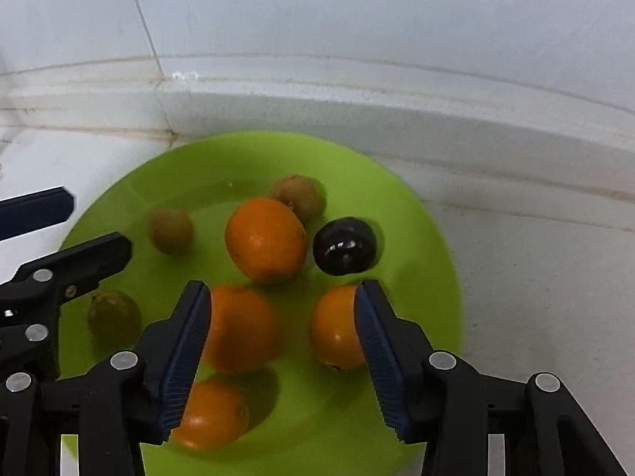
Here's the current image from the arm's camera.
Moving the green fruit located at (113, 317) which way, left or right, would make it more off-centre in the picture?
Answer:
Left.
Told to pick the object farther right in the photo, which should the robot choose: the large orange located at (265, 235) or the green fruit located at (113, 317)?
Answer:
The large orange.
